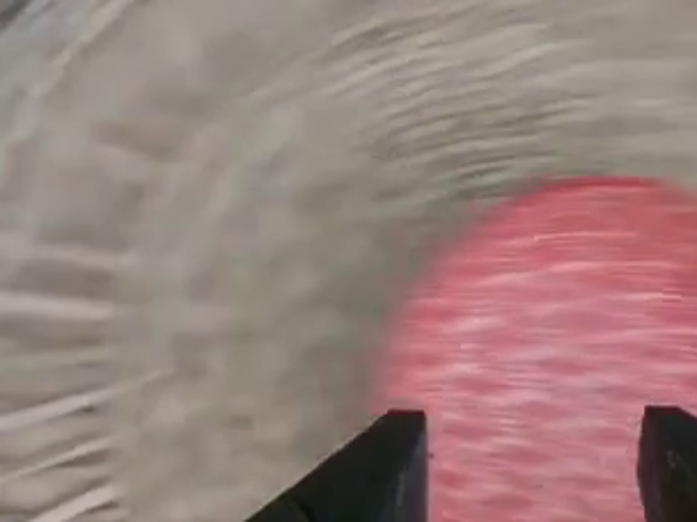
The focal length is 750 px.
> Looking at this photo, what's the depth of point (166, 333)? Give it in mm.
226 millimetres from the camera.
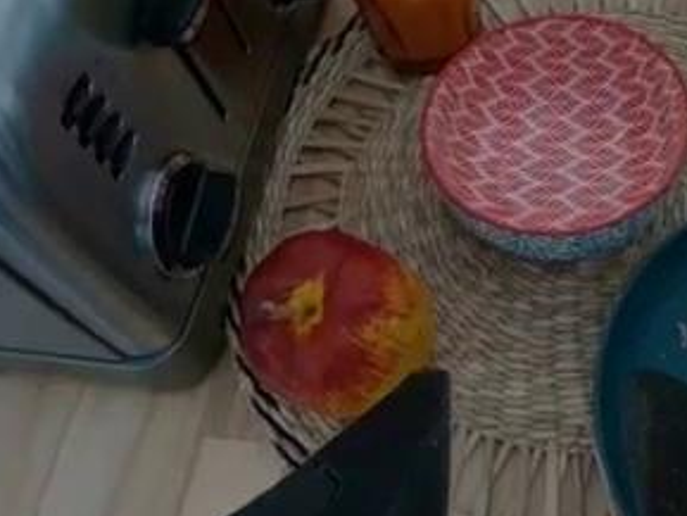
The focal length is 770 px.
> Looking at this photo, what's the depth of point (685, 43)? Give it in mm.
401 millimetres from the camera.
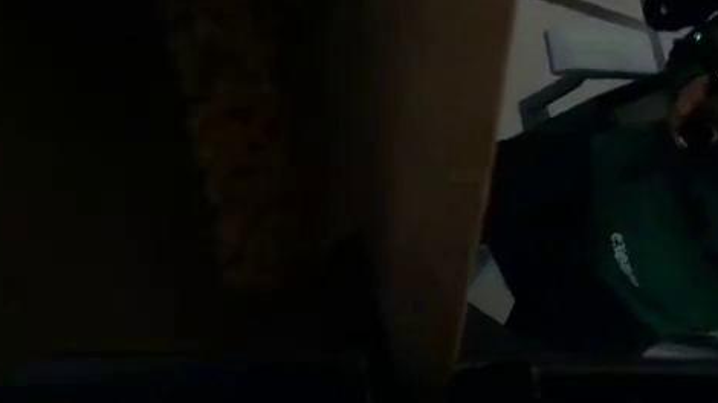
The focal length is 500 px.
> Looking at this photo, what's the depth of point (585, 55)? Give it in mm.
975 millimetres from the camera.
